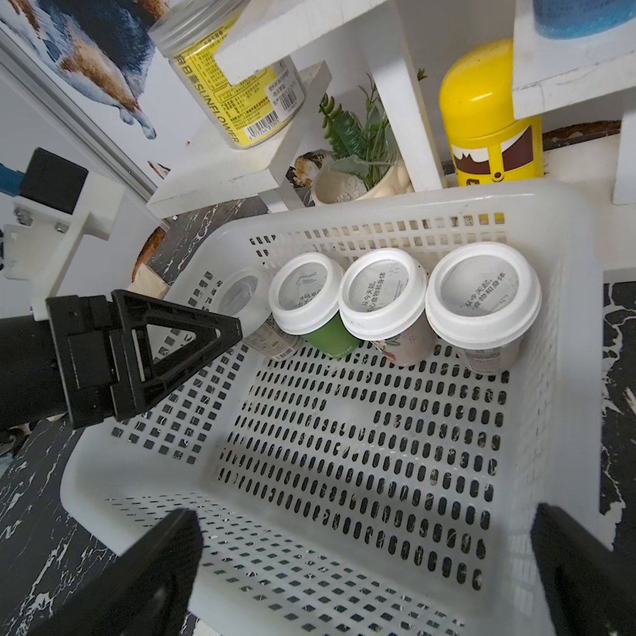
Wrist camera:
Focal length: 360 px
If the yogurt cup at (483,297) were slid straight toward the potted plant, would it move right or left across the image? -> Left.
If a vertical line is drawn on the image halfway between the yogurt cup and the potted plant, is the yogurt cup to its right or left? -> Right.
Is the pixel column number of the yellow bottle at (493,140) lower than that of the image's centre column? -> No.
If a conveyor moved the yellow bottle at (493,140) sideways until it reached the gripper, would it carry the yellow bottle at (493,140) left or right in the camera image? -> Left.
